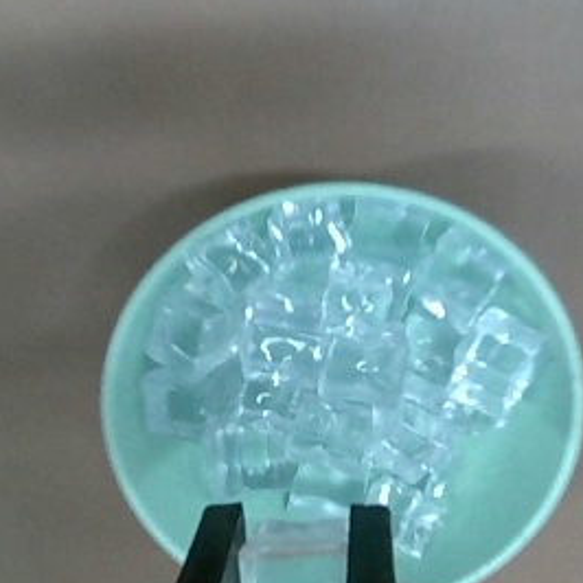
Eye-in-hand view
the green bowl at (509, 478)–the ice at (193, 336) distance: 10.3 cm
estimated depth of the ice at (193, 336): 24.5 cm
required jaw opening for the ice at (193, 336): 2.3 cm
